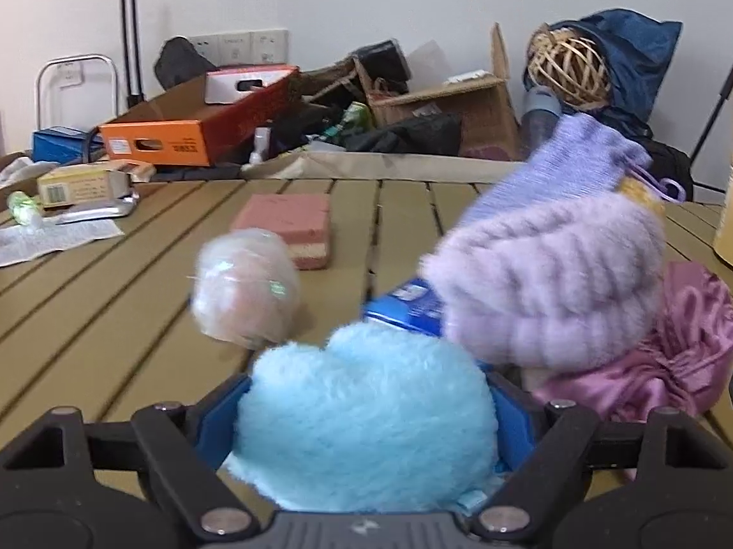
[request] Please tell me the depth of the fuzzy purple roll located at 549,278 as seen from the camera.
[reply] 16.1 centimetres.
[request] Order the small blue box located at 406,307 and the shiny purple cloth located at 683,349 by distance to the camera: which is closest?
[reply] The shiny purple cloth.
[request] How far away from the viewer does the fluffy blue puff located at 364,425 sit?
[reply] 11.1 centimetres.
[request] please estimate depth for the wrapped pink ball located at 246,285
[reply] 23.4 centimetres.
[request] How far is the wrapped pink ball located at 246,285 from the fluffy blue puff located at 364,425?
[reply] 14.0 centimetres.
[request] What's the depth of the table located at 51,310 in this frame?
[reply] 28.9 centimetres.
